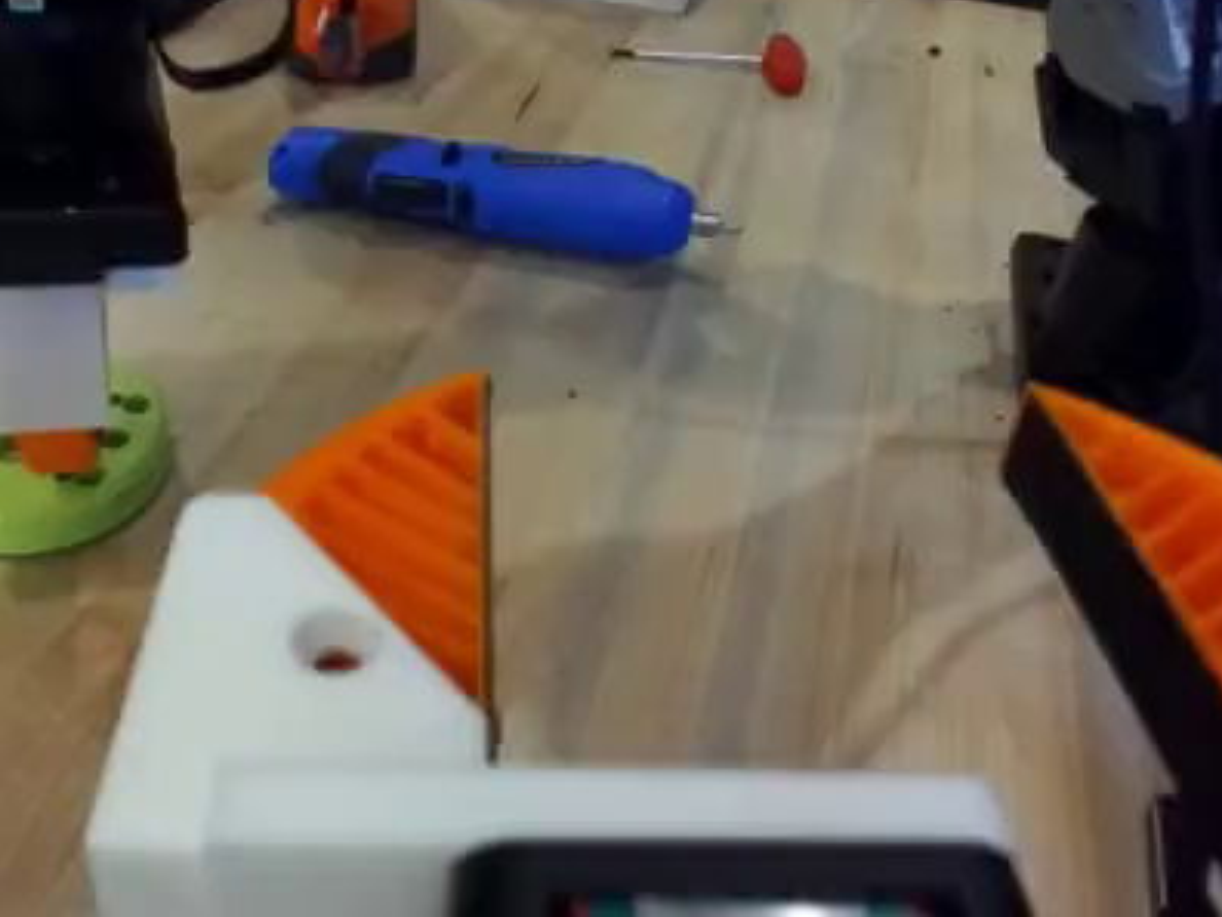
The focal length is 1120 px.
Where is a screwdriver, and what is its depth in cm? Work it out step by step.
Position in the image: (597, 208)
Opposite edges: (268, 167), (737, 225)
Size in the image = √((737 - 268)² + (225 - 167)²) = 473 px
Physical size ≈ 23.6 cm
Depth = focal length · physical size / size in the image = 1120 · 23.6 / 473 = 55.9 cm
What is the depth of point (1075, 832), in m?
0.313
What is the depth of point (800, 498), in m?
0.415
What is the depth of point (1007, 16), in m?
0.851
